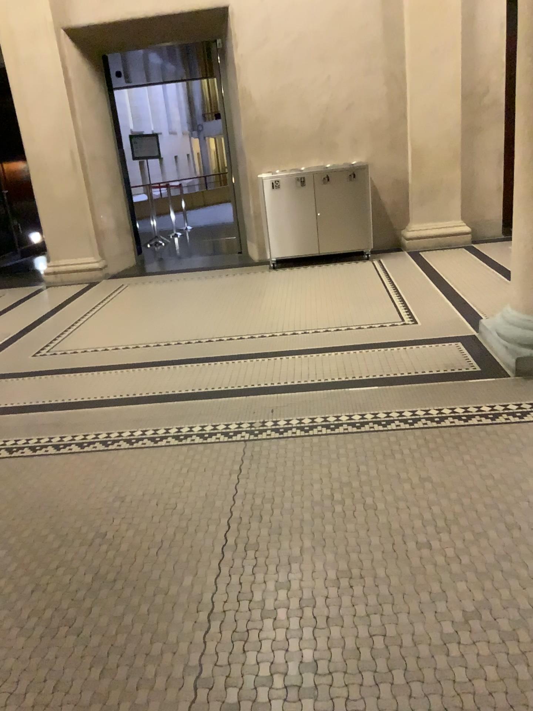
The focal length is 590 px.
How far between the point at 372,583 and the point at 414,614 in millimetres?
167

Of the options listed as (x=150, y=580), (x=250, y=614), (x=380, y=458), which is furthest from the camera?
(x=380, y=458)

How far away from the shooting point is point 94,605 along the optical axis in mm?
1903

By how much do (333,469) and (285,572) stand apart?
660 mm

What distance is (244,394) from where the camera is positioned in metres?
3.40

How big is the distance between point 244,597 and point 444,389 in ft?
5.77

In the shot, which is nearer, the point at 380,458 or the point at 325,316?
the point at 380,458

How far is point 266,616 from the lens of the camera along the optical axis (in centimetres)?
178

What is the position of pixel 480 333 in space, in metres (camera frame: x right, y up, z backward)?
(1.36, 0.09, -3.75)

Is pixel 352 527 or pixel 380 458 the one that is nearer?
pixel 352 527

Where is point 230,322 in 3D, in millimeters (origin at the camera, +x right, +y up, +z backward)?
(-280, 205, -4773)

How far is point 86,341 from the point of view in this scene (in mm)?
4625

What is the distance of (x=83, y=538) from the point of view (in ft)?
7.33

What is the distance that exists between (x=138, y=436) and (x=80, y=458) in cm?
31

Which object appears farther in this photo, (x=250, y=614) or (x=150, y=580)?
(x=150, y=580)

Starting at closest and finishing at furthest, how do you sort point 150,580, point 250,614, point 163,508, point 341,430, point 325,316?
1. point 250,614
2. point 150,580
3. point 163,508
4. point 341,430
5. point 325,316

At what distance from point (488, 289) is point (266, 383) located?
2.24 m

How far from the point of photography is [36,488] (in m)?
2.64

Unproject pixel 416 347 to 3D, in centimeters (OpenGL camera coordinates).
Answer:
(97, 0, -380)

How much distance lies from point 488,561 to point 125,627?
3.80 ft

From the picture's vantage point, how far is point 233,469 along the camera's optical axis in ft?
8.63

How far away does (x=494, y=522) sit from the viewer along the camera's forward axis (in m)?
2.08

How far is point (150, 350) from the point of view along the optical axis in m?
4.28
